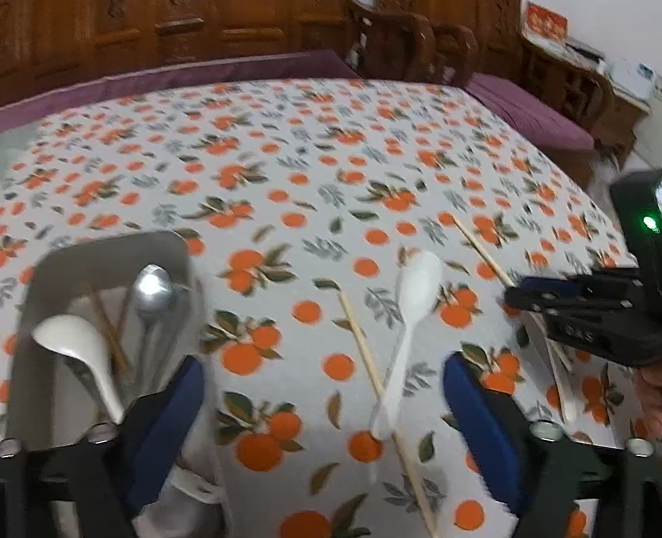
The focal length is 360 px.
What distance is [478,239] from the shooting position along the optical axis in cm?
34.7

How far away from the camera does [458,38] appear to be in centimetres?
72.1

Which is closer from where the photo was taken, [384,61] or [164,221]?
[164,221]

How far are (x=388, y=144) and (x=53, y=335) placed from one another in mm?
431

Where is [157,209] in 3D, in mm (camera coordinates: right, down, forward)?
(-169, -57, 324)

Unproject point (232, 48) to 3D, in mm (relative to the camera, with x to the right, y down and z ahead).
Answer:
(-327, -738, 1025)

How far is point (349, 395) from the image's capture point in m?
0.224

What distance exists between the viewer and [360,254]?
31.3 cm

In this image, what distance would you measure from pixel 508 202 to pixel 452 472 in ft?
1.079

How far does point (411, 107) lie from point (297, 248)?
0.408m

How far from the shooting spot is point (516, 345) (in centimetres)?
26.4

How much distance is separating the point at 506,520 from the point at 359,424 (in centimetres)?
12.0

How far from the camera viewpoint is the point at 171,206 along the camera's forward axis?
0.330m

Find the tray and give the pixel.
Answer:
[48,274]

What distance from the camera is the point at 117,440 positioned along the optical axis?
6.7 centimetres

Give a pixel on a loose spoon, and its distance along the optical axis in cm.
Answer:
(410, 322), 26.7 cm

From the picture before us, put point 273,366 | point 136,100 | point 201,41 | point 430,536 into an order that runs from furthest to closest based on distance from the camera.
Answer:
point 201,41 → point 136,100 → point 273,366 → point 430,536

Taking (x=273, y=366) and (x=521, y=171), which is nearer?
(x=273, y=366)

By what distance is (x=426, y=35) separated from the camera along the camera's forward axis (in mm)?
669
